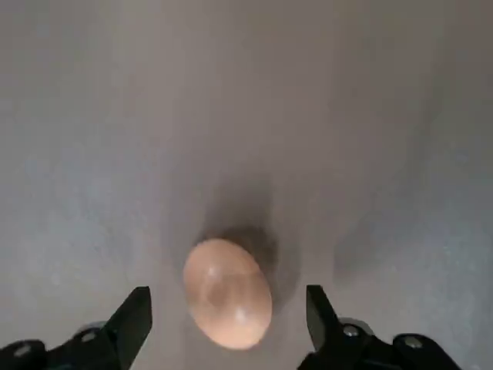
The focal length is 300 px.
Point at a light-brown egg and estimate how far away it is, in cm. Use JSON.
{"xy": [228, 292], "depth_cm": 15.0}
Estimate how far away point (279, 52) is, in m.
0.16
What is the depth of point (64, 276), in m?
0.19
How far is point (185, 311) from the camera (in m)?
0.18
